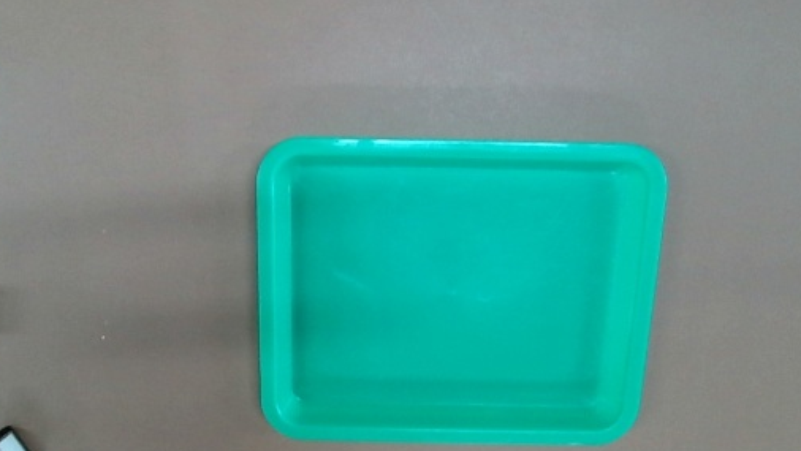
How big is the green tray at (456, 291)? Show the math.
Real span ≈ 32.8 cm
Edge pixels: (259, 287), (652, 295)
Span in pixels = √((652 - 259)² + (295 - 287)²) = 393 px
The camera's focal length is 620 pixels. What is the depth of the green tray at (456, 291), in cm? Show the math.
Depth = focal length · real span / span in pixels = 620 · 32.8 / 393 = 51.7 cm
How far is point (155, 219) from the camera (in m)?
0.526
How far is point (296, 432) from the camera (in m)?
0.540
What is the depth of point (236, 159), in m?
0.514
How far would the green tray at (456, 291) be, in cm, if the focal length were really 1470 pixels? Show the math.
Depth = focal length · real span / span in pixels = 1470 · 32.8 / 393 = 122.7 cm
